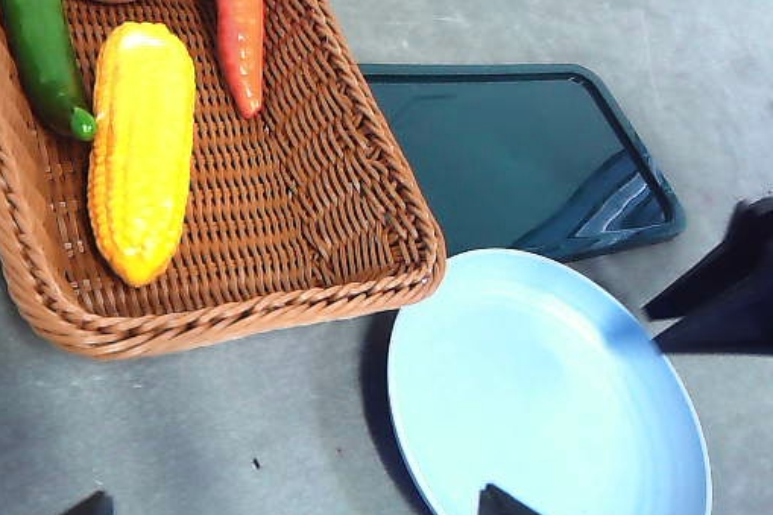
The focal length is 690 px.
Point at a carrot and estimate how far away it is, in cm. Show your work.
Location: (239, 38)
Endpoints: (217, 47), (263, 45)
Apparent span = √((263 − 217)² + (47 − 45)²) = 46 px
Actual span ≈ 2.5 cm
Depth = focal length × actual span / apparent span = 690 × 2.5 / 46 = 37.5 cm
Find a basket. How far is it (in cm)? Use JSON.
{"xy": [302, 221], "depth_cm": 37.8}
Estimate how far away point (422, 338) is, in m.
0.381
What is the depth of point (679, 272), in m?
0.506
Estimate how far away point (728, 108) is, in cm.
65.0
